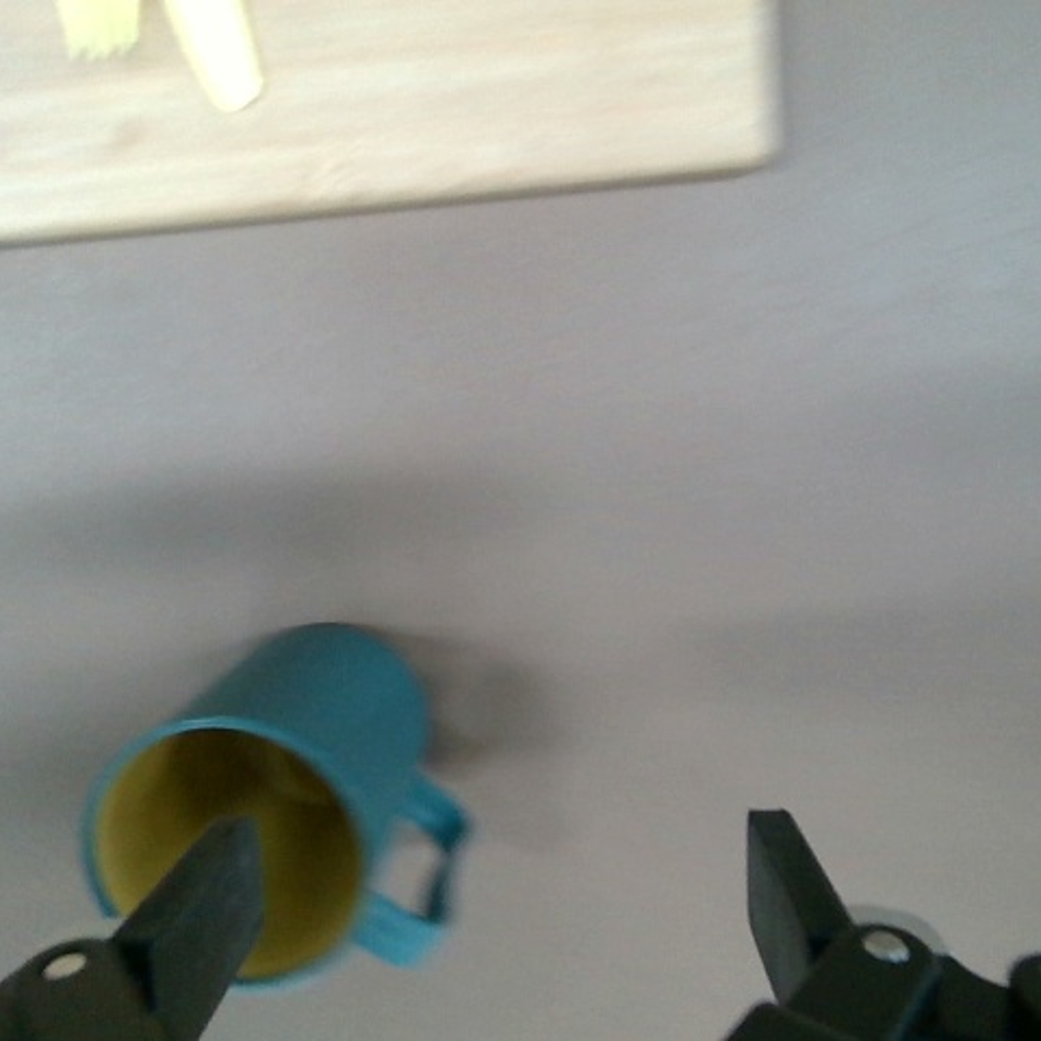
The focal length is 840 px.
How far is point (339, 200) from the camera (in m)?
0.278
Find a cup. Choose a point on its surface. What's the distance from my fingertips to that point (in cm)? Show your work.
Where the fingertips would meet: pixel (505, 829), depth ≈ 16.4 cm
Cup: pixel (302, 742), depth ≈ 22.2 cm
Forward = object depth - fingertip depth = 22.2 - 16.4 = 5.8 cm
Right of the fingertips ≈ -5.8 cm
Down from the fingertips ≈ -0.2 cm
Straight-line distance = sqrt(forward^2 + right^2 + down^2) = sqrt(5.8^2 + (-5.8)^2 + (-0.2)^2) = 8.2 cm
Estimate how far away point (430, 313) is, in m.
0.290
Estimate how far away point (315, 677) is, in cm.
26.1
